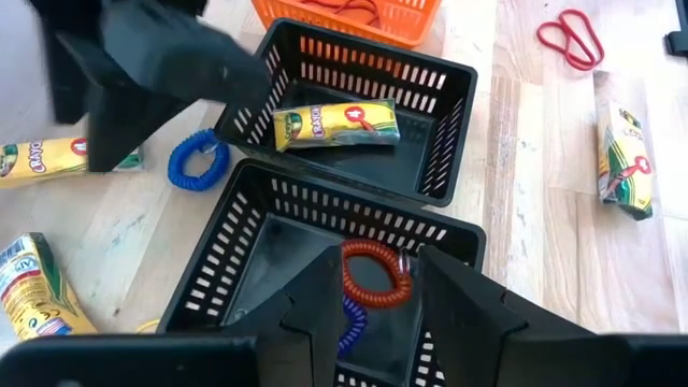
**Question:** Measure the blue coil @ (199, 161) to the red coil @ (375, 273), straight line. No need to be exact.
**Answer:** distance from the blue coil @ (199, 161) to the red coil @ (375, 273) is roughly 6 inches

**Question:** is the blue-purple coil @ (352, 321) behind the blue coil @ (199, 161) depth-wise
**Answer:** no

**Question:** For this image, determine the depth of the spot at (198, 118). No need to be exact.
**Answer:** The distance between the lens and the spot at (198, 118) is 11 inches.

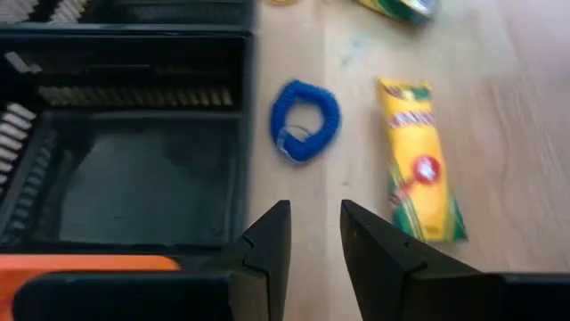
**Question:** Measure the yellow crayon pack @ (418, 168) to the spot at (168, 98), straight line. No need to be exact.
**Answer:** distance from the yellow crayon pack @ (418, 168) to the spot at (168, 98) is roughly 6 inches

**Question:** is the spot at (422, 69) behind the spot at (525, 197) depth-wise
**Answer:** yes

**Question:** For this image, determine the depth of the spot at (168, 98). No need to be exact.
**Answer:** The distance between the lens and the spot at (168, 98) is 7 inches.

